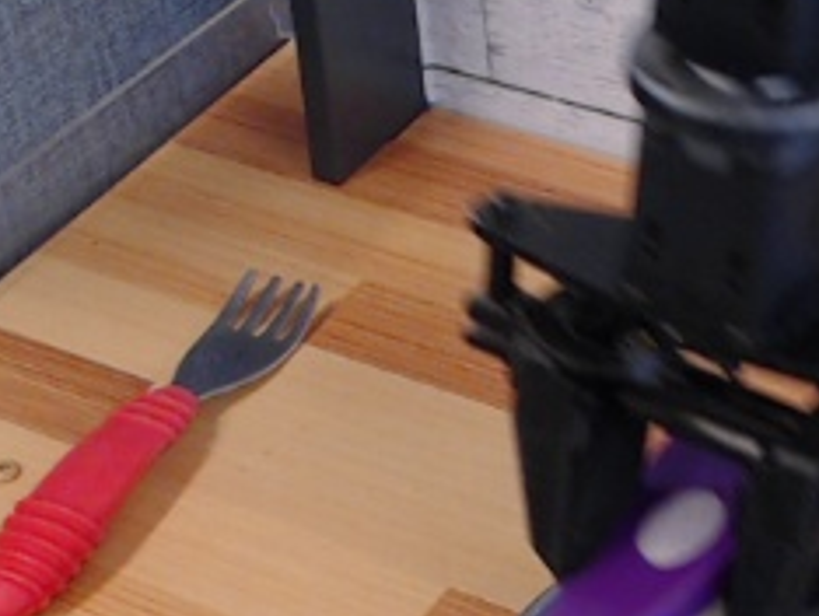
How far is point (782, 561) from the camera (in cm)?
37.7
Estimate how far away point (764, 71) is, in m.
0.331
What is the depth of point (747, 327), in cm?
35.9
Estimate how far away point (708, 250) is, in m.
0.355
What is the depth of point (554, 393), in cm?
38.6
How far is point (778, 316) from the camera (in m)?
0.362
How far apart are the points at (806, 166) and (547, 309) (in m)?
0.065
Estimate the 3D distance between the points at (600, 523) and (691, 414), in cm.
4.2
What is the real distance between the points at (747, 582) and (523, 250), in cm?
7.2
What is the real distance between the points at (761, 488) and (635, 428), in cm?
5.0
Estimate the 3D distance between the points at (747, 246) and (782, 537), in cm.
5.3
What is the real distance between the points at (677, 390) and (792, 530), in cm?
3.4
